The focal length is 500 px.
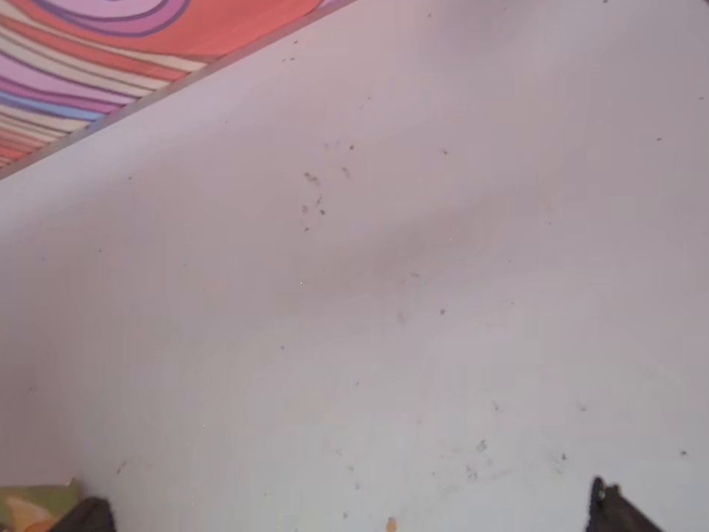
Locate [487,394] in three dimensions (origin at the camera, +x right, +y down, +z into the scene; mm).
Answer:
(77, 69, 300)

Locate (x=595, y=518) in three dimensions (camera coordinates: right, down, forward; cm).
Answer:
(4.6, 4.4, 9.9)

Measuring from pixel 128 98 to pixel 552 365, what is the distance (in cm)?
46.3

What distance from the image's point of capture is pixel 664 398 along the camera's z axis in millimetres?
276

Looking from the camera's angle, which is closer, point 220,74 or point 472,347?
point 472,347

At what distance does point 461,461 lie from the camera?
0.291m

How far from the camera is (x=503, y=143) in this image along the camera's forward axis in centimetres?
36.0

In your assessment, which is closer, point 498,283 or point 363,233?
point 498,283

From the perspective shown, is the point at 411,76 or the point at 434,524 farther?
the point at 411,76

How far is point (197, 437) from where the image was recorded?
1.108 ft

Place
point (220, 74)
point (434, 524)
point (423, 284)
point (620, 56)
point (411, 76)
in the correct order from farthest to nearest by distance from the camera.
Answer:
point (220, 74) > point (411, 76) > point (620, 56) > point (423, 284) > point (434, 524)

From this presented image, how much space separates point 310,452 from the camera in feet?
1.033

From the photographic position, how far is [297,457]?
1.036ft

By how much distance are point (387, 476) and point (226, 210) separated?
0.224 metres

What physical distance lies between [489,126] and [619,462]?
218mm

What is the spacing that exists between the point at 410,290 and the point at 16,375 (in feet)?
1.032

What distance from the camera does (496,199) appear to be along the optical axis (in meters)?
0.345

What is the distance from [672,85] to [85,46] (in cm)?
48.8

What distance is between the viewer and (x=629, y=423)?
0.275 metres

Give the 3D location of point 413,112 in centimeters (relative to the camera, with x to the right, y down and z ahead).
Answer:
(4.6, -11.2, 39.1)

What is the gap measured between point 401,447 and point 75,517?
9.21 inches

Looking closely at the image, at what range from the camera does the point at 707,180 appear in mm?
311

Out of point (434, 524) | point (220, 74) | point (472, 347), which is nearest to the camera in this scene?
point (434, 524)
